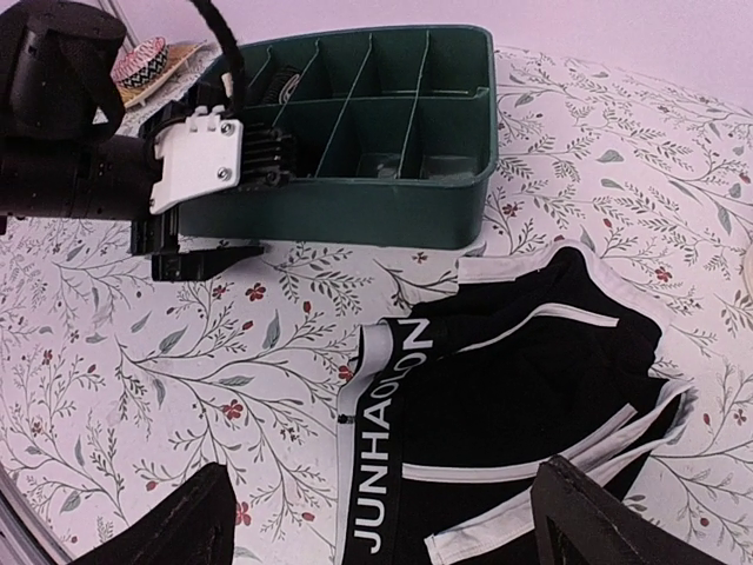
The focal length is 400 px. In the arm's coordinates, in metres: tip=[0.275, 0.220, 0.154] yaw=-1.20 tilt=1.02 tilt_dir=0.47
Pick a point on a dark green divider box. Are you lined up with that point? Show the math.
Dark green divider box: at (391, 111)
Where the gripper would land if lowered vertically: (423, 496)
Offset right in the image ≈ -0.002 m
Offset up in the image ≈ 0.280 m
Image right, in the arm's axes = (cos(yaw), sin(yaw)) = (cos(-1.20), sin(-1.20)) = (0.362, -0.932)
Image up, in the arm's axes = (-sin(yaw), cos(yaw)) = (0.932, 0.362)
Move = offset right × image right + offset up × image up = -0.002 × (0.362, -0.932) + 0.280 × (0.932, 0.362) = (0.260, 0.103) m
Goal = tip + move = (0.275, 0.220) + (0.260, 0.103) = (0.535, 0.323) m
Length of the move = √(0.260² + 0.103²) = 0.280 m
Lined up (within 0.02 m)? 0.280 ≥ 0.02, so no
